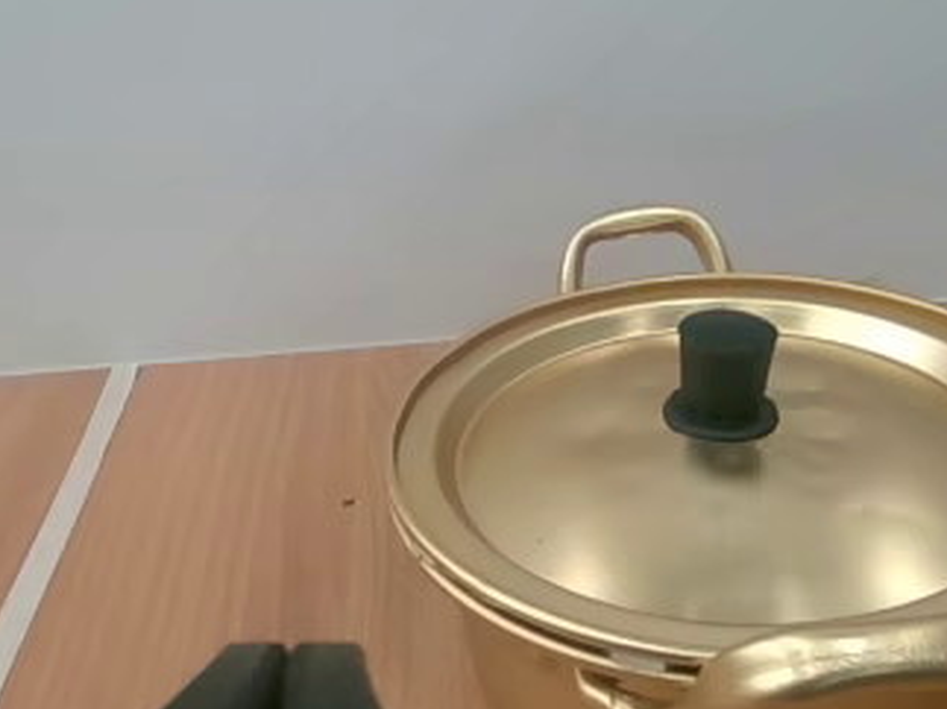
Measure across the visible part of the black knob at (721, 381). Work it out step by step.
Physical span ≈ 3.2 cm
Edges: (721, 309), (721, 440)
Apparent span = 440 - 309 = 131 px
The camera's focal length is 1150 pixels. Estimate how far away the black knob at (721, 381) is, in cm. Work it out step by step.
Distance = focal length * physical span / apparent span = 1150 * 3.2 / 131 = 28.1 cm
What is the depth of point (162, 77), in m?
0.441
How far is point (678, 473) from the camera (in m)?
0.265
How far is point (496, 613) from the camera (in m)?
0.240
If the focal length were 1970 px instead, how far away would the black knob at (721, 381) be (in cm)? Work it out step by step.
Distance = focal length * physical span / apparent span = 1970 * 3.2 / 131 = 48.1 cm
